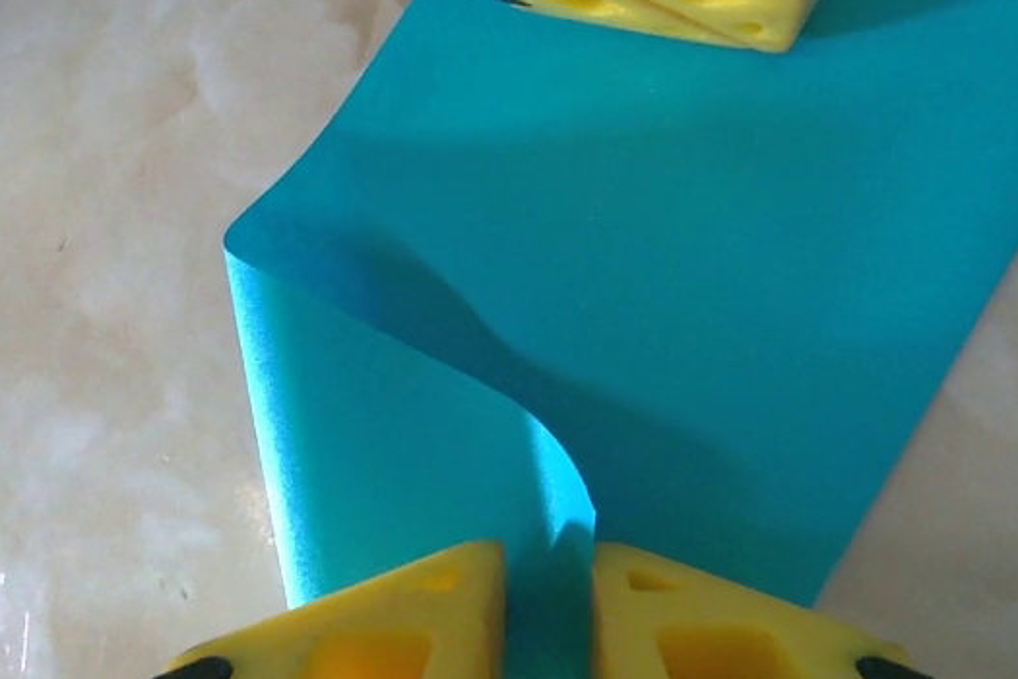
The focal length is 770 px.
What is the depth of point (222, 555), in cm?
11.8
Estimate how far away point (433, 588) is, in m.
0.078
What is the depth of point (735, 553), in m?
0.095
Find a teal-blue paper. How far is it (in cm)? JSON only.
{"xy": [706, 268], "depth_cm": 10.2}
